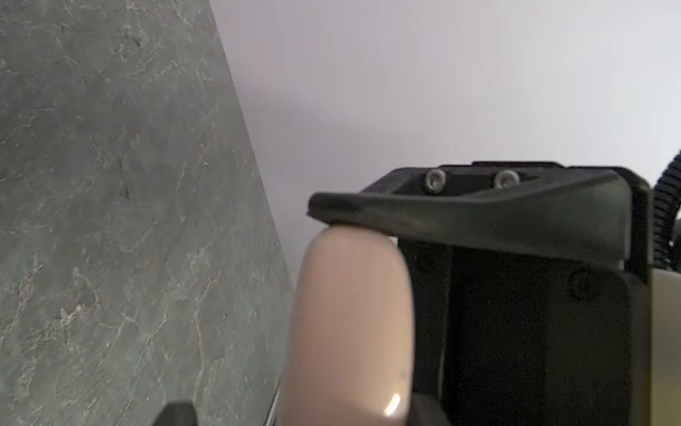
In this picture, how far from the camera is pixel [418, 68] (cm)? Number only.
74.2
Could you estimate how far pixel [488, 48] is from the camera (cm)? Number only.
73.2
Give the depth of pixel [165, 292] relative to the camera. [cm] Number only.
40.1
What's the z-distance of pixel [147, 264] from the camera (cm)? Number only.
38.3
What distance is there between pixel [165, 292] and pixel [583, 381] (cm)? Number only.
32.9
